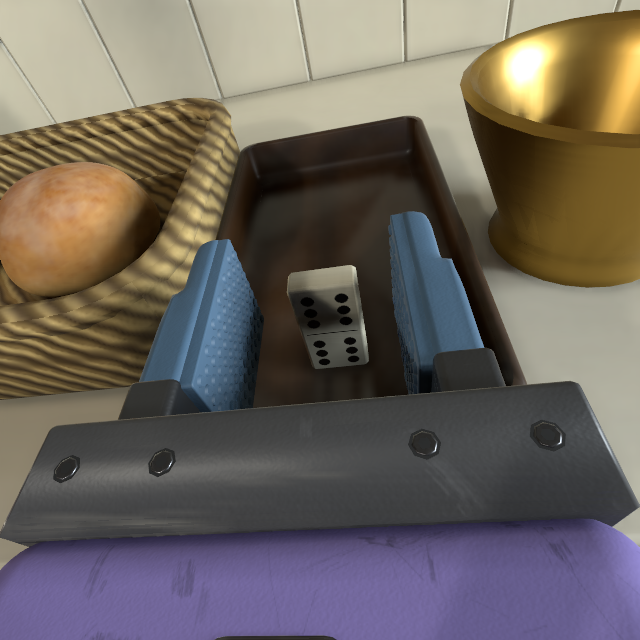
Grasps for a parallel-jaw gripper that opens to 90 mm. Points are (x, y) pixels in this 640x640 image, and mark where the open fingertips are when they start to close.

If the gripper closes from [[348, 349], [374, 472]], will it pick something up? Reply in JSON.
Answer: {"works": false, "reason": "finger_hits_object"}

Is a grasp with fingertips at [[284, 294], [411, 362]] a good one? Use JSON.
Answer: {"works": true}

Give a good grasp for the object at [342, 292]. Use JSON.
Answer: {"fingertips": [[258, 350], [407, 322]]}

